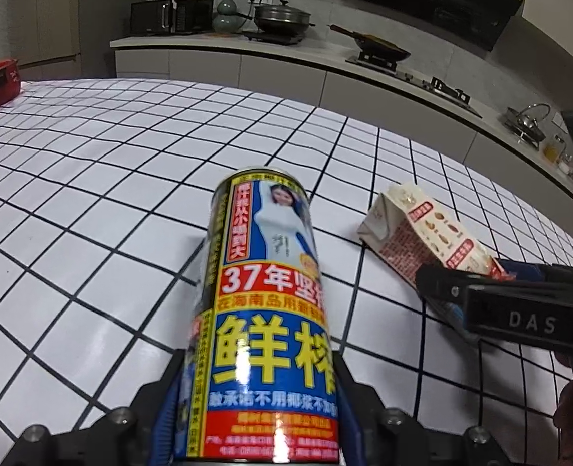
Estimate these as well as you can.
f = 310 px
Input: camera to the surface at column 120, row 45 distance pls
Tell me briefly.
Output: Roughly 143.2 cm from the viewpoint.
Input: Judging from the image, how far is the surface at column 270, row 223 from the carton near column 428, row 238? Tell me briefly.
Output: ~11.1 cm
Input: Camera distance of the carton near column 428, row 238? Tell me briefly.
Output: About 17.7 cm.
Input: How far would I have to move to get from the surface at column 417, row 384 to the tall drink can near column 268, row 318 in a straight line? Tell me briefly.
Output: approx 9.9 cm
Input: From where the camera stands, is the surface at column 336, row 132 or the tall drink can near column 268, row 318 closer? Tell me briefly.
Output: Should be the tall drink can near column 268, row 318.
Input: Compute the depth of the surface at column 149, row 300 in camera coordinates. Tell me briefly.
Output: Looks like 13.9 cm.
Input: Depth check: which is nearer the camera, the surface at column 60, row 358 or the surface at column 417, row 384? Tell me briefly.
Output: The surface at column 60, row 358 is closer.
